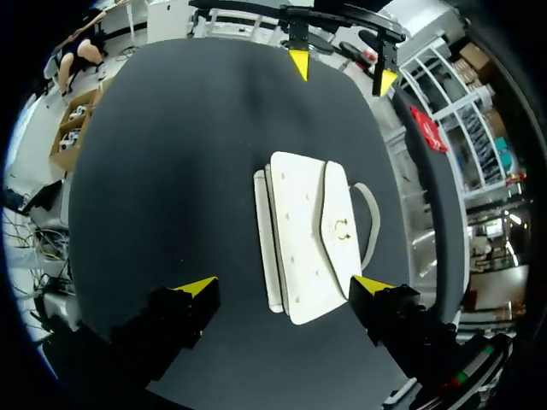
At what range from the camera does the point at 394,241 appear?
36.7cm

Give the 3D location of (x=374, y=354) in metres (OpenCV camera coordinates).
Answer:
(0.215, 0.336, 0.285)

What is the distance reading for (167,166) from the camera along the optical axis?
0.202m

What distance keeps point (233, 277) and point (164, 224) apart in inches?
4.31

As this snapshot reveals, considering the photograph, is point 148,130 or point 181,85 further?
point 181,85

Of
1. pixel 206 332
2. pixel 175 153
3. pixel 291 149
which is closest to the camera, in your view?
pixel 206 332

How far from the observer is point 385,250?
344 mm

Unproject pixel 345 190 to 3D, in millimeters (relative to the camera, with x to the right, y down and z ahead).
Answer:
(89, -31, 245)

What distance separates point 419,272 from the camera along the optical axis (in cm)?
147.6

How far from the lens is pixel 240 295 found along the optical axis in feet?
0.685

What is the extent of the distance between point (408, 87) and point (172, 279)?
3765mm

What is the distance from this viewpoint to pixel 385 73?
0.134 metres

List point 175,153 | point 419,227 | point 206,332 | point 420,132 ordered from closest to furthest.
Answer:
point 206,332
point 175,153
point 420,132
point 419,227

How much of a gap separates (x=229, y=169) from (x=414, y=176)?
2.673 metres

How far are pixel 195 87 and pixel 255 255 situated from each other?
12.01 inches

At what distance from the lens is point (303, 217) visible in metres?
0.202

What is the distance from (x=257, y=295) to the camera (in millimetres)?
218

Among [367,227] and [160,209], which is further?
[367,227]

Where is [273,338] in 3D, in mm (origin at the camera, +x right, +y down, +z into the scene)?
(-13, 181, 212)

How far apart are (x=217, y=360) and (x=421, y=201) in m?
2.593

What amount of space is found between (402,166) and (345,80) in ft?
6.371

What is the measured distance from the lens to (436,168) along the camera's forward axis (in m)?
0.684

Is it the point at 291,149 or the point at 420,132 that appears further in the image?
the point at 420,132
